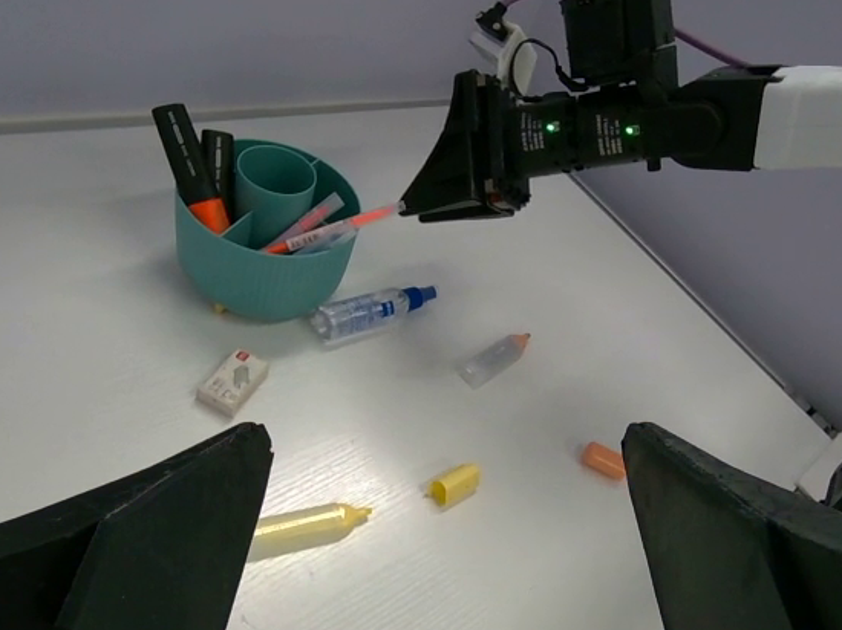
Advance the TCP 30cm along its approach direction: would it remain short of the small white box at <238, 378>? Nope
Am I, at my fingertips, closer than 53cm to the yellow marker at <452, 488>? Yep
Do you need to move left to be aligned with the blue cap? Yep
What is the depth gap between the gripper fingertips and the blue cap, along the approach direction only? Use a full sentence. The along-axis distance from the fingertips to the blue cap works out to 34.1cm.
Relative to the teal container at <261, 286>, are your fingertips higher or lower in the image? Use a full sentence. The fingertips are lower in the image.
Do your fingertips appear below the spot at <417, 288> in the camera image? Yep.
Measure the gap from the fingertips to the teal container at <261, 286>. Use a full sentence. The teal container at <261, 286> is located 36.4cm from the end effector's fingertips.
